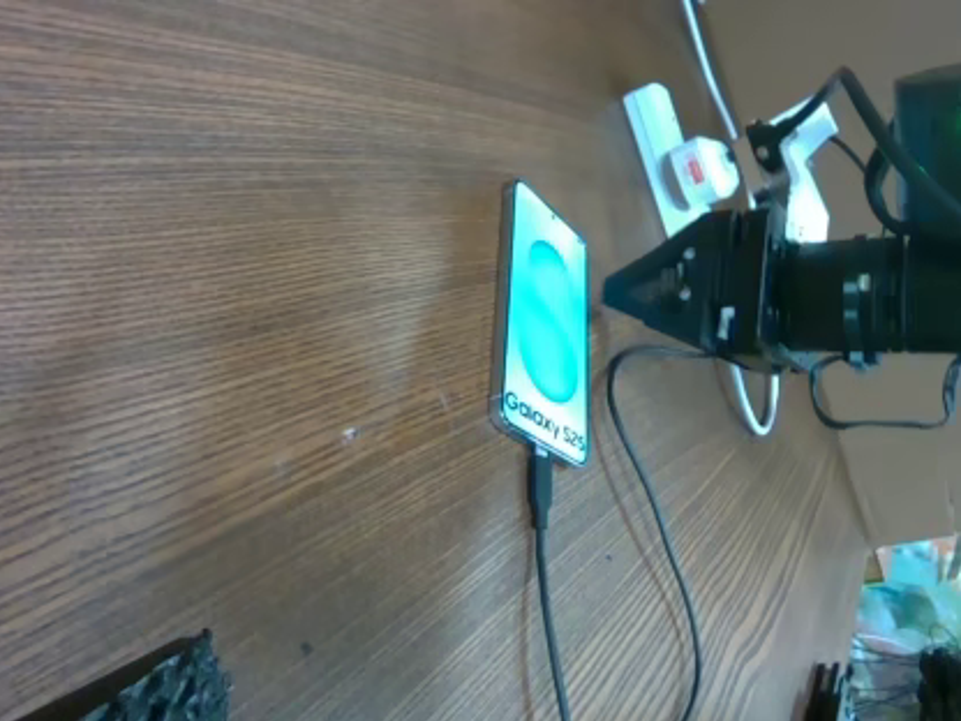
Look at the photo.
which way to nudge the arm for the phone, left or right
A: left B: right
Answer: A
Give the depth of the phone relative to the camera.
A: 37.4 centimeters B: 19.3 centimeters C: 9.9 centimeters
Answer: A
